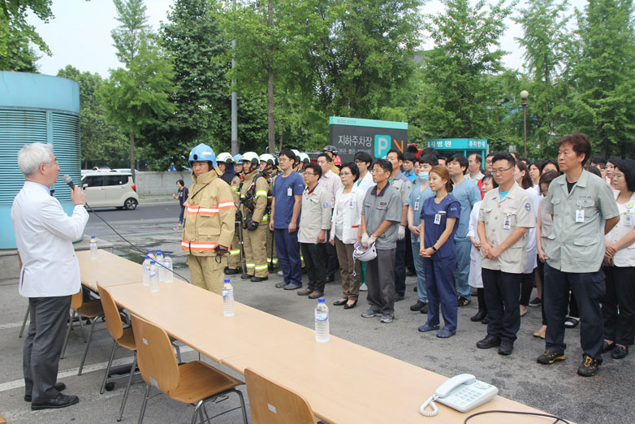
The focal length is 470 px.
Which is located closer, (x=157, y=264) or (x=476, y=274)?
(x=157, y=264)

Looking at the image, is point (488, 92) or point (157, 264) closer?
point (157, 264)

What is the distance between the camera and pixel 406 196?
7455 millimetres

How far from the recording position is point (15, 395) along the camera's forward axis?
4160 millimetres

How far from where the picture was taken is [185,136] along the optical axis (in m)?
31.6

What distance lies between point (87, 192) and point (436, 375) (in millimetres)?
22970

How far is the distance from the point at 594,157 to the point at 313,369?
777cm

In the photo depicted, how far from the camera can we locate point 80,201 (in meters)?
4.00

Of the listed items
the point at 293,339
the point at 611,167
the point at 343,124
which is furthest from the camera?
the point at 343,124

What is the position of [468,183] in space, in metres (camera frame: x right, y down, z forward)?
(2.14, -0.40, 6.60)

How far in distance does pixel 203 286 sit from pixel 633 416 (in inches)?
175

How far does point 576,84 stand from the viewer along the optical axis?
26390 millimetres

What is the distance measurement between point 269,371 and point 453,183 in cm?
496

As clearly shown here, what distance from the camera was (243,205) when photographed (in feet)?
28.5

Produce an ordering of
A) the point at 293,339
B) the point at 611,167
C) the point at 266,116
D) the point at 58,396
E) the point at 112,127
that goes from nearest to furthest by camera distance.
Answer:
1. the point at 293,339
2. the point at 58,396
3. the point at 611,167
4. the point at 266,116
5. the point at 112,127

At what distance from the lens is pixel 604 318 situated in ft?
16.4

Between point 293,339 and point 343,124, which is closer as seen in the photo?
point 293,339

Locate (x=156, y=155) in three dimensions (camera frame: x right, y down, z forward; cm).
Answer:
(-1120, -392, 3243)

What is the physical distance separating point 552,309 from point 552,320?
0.41ft

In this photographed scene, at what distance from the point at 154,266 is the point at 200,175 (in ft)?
4.07

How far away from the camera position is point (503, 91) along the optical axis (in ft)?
88.5

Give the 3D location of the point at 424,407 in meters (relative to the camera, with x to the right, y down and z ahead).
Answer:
(0.49, 0.90, 2.14)

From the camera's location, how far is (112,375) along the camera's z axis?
4419 mm
